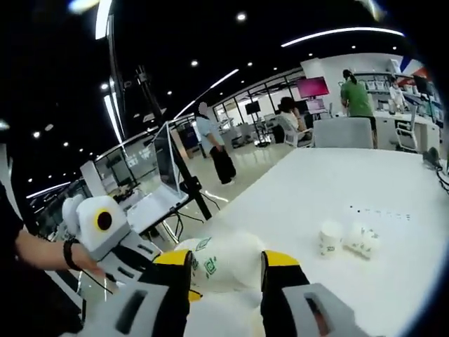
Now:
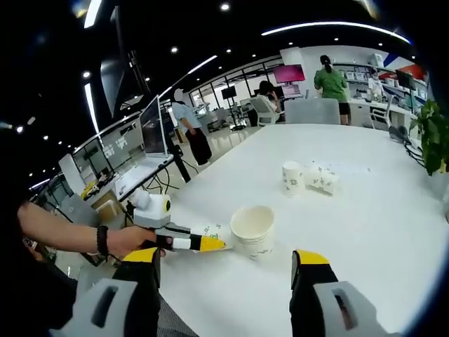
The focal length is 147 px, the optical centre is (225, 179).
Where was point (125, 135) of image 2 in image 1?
[150, 147]
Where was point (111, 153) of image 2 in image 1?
[134, 163]
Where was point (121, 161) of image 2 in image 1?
[144, 172]
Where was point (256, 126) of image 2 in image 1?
[281, 143]
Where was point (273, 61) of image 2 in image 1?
[295, 74]
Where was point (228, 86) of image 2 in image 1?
[251, 100]
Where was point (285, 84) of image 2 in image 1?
[309, 99]
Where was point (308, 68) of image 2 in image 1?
[330, 80]
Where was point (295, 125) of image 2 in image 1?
[324, 150]
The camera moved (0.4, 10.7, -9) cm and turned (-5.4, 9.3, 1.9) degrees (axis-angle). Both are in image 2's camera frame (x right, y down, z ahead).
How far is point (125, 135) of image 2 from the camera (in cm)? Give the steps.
In image 1: (150, 147)
Lens distortion: too large to triangulate
Depth by eye ≈ 450.4 cm
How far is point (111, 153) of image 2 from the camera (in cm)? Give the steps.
In image 1: (134, 163)
Lens distortion: too large to triangulate
Depth by eye ≈ 414.0 cm
